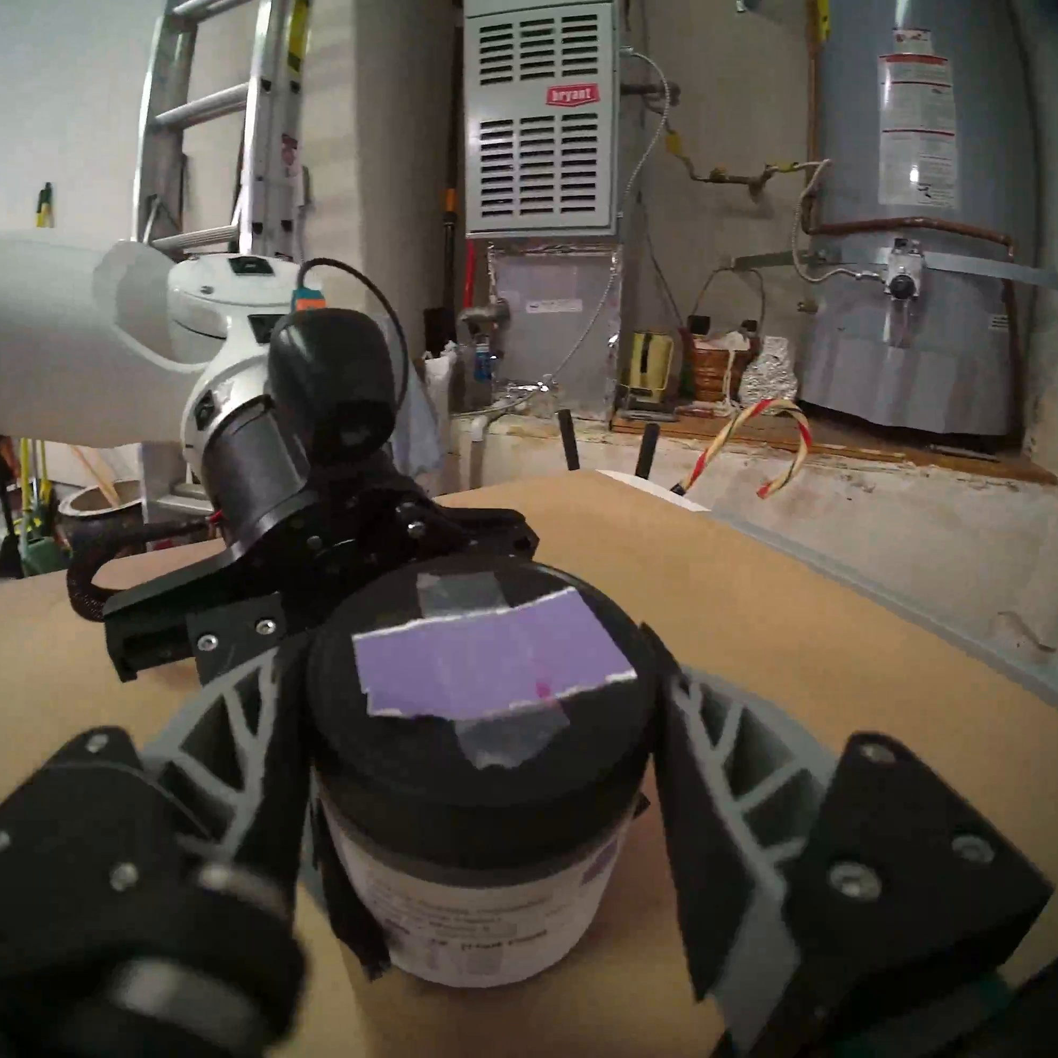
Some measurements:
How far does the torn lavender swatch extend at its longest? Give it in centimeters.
5.2 cm
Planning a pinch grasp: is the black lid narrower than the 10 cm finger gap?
Yes
